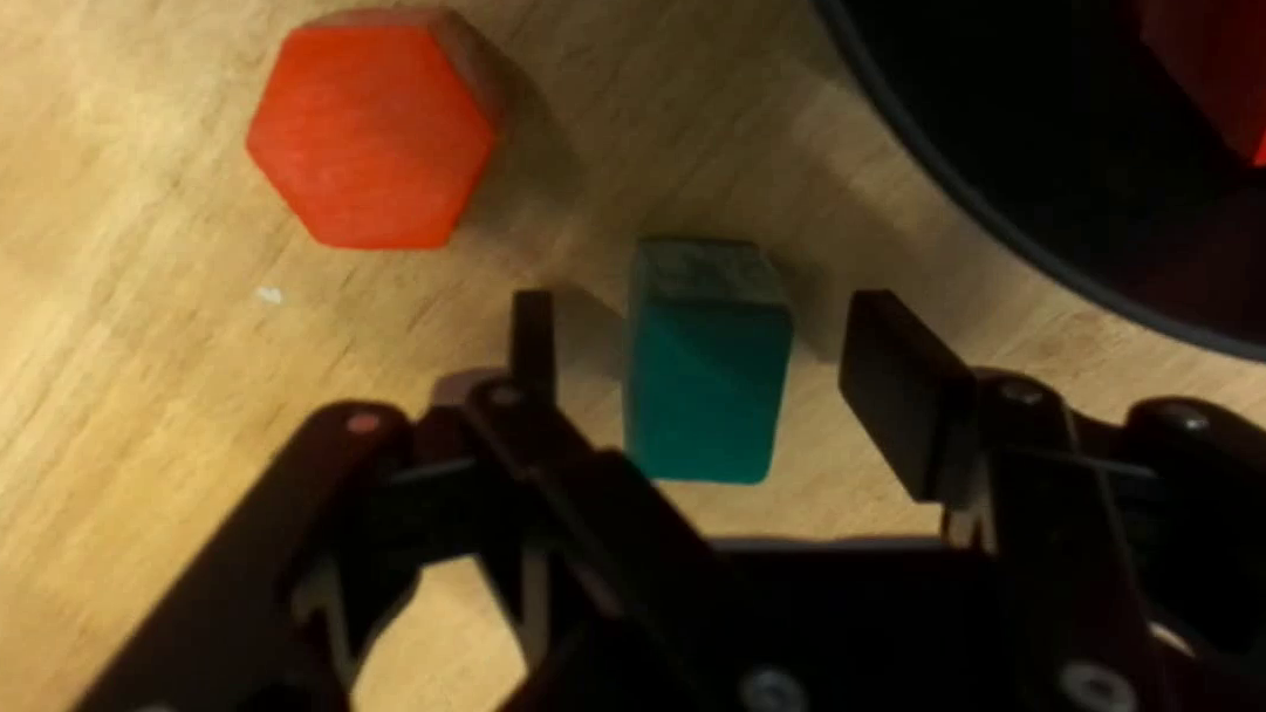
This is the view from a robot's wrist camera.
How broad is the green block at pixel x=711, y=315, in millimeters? 26 mm
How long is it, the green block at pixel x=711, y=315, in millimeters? 44 mm
